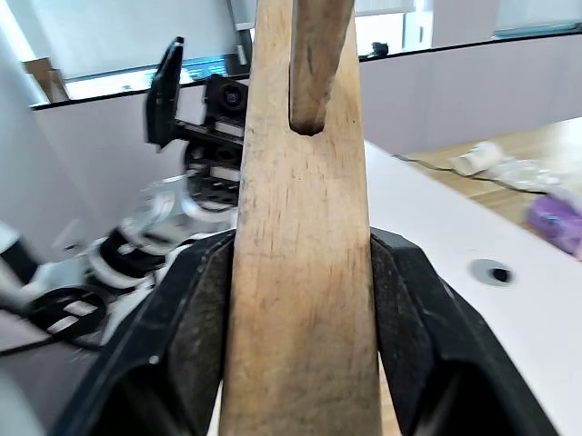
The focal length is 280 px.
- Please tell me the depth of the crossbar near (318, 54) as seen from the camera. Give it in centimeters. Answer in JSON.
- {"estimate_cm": 6.9}
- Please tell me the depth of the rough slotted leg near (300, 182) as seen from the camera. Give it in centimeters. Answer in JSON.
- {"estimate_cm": 8.7}
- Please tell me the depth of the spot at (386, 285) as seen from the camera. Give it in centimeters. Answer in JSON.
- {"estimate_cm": 7.0}
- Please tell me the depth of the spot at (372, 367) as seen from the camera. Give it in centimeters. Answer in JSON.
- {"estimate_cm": 7.2}
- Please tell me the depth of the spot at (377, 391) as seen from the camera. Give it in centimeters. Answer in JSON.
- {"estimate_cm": 7.2}
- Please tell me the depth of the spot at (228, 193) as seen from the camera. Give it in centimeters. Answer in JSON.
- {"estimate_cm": 24.6}
